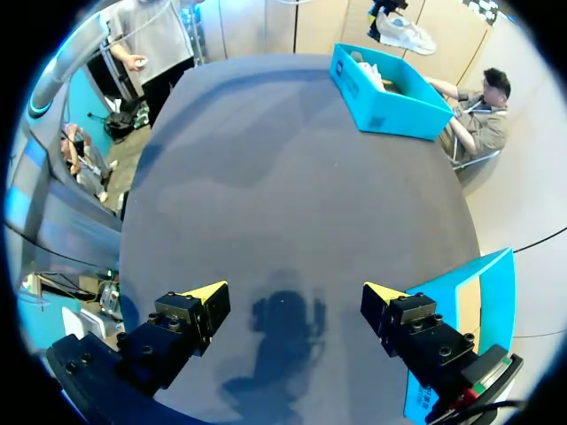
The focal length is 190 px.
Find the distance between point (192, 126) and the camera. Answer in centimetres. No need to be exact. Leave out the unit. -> 43
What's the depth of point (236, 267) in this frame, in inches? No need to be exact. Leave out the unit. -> 12
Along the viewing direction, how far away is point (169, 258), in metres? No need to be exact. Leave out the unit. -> 0.31
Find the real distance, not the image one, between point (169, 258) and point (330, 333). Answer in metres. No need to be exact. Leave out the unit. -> 0.34
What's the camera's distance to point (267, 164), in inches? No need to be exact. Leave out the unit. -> 15
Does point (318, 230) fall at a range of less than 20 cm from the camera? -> No
